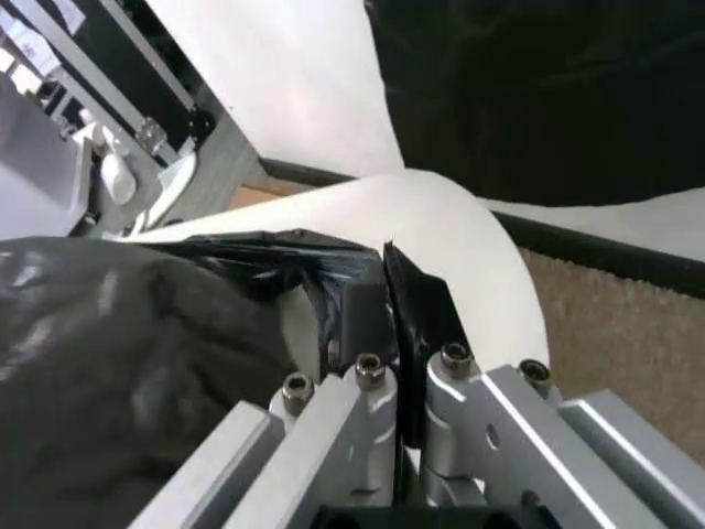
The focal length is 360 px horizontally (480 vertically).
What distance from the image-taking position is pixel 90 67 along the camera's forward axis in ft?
3.557

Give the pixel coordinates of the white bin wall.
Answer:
(441,233)

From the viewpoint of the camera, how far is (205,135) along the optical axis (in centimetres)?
132.2

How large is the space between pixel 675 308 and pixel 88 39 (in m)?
1.443

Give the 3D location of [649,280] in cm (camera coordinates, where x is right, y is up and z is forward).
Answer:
(39.9, -1.7, 47.2)

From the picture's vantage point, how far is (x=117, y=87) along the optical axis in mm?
1139

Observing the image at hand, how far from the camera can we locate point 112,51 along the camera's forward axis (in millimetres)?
1103

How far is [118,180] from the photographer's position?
145.9 centimetres

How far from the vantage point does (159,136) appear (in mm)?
1254

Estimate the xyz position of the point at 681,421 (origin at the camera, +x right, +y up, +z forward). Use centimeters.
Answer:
(38.7, -13.8, 41.4)

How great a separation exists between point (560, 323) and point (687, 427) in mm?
155

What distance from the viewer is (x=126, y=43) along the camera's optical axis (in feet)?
3.667

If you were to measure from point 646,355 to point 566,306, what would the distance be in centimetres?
9.9

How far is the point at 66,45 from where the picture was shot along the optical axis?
40.71 inches
